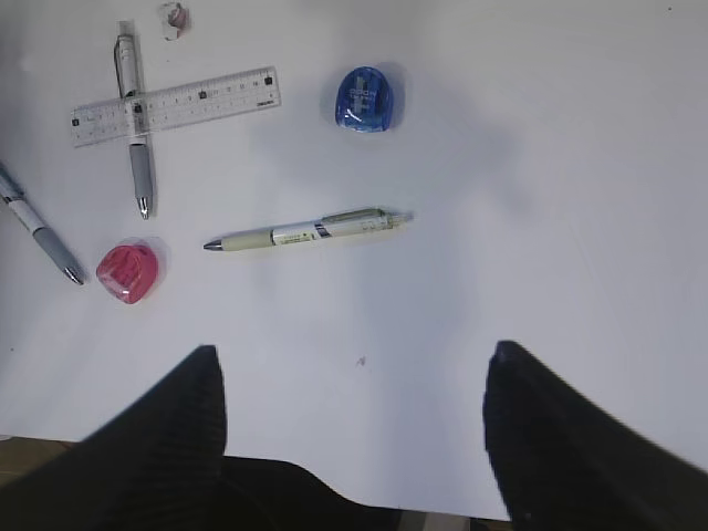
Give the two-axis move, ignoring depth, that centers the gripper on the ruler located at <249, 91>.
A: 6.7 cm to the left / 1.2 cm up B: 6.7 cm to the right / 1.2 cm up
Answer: A
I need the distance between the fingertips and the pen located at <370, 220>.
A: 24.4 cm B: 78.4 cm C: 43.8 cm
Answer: A
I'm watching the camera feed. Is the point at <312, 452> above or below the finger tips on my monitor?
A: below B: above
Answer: A
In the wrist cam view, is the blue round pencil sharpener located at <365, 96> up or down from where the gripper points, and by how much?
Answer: 1.5 cm up
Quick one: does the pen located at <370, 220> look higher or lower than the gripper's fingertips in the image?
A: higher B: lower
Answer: A
